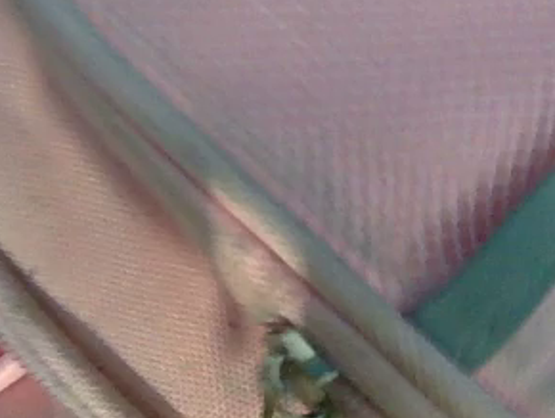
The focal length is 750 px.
How far is the point at <247, 104> from where the picture was taken?

92 millimeters

Of the point at <88, 234> and the point at <255, 213>, which sits deeper in the scene?

the point at <88, 234>

How far would I have to move to get from the point at <347, 319> to the zip slider seen at <293, 388> in a straight line?

12 millimeters

How far does the point at <88, 234> sit from the point at <439, 192>?

50 millimeters

